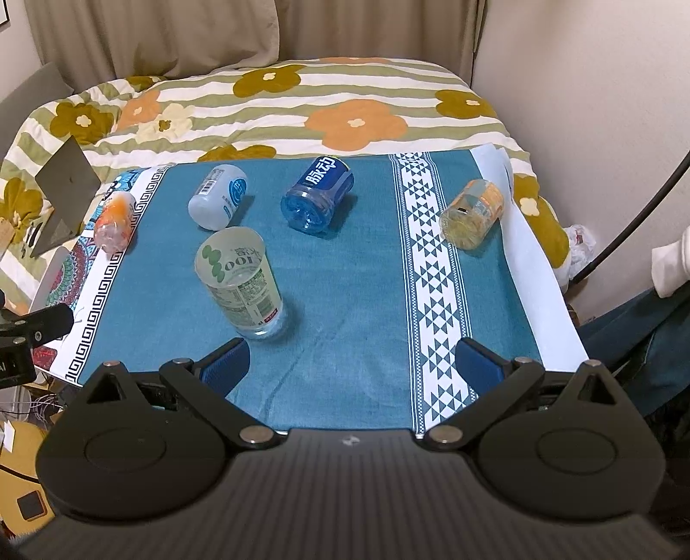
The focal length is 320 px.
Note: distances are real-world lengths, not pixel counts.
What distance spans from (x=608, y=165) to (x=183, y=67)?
1.75m

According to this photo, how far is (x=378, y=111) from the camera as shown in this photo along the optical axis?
894 millimetres

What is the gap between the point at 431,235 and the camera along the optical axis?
0.40m

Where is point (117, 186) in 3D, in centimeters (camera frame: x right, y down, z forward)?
(-42.8, -14.5, 47.0)

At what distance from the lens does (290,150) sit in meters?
0.80

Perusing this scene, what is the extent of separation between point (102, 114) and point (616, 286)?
1.90m

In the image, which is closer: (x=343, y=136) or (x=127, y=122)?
(x=343, y=136)

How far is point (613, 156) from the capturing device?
549 millimetres

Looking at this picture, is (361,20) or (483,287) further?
(361,20)

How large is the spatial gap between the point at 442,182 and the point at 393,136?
0.43 m

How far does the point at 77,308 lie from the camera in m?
0.33

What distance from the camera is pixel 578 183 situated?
707 mm

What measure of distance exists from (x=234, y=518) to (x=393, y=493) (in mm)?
25

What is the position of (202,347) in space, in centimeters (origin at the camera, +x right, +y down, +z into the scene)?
(-15.7, 8.9, 31.0)

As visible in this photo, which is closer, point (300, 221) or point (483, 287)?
point (483, 287)

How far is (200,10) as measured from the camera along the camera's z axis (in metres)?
0.94

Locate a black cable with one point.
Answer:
(638, 220)

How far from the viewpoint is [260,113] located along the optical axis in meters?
0.91
